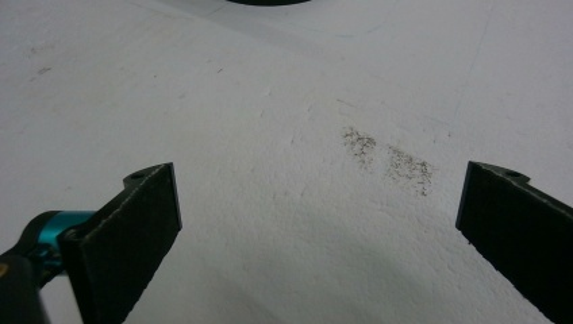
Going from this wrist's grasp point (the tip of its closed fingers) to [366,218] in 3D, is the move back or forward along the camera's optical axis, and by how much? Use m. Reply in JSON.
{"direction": "forward", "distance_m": 0.021}

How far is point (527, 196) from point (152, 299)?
0.13 m

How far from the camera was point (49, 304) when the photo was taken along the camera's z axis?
11.7 centimetres

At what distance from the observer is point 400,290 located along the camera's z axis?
11.5cm

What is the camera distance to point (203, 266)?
0.12m

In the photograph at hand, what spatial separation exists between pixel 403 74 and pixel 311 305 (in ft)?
0.50

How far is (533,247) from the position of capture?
69 millimetres

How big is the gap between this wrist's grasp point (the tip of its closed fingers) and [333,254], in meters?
0.04

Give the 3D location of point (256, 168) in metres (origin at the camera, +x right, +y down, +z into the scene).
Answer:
(-0.015, 0.003, 0.151)

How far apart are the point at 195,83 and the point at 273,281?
0.14m

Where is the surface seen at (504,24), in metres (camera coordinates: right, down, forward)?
(0.167, -0.105, 0.223)

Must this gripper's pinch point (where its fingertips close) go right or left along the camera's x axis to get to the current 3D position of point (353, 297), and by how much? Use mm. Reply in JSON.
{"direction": "right", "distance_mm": 17}

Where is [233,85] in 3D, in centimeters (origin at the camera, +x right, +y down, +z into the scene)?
(-3.4, -4.9, 18.9)

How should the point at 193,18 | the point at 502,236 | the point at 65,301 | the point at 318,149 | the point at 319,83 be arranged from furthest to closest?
1. the point at 193,18
2. the point at 319,83
3. the point at 318,149
4. the point at 65,301
5. the point at 502,236

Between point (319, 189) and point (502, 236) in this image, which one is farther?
point (319, 189)

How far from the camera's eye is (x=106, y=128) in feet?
0.56

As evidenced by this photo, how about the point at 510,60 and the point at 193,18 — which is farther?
the point at 193,18

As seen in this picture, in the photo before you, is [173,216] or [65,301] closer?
[173,216]

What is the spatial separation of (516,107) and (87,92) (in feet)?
0.88

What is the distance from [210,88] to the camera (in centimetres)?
18.9

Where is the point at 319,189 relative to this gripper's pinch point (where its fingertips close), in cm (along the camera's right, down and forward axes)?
(0.7, 0.7, 3.0)

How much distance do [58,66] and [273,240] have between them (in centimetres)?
20.4

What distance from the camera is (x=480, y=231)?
0.09 meters

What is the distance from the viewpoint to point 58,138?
167 millimetres

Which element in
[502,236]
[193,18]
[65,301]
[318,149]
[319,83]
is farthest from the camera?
[193,18]

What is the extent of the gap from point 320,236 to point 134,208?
0.266ft

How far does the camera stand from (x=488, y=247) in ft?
0.27
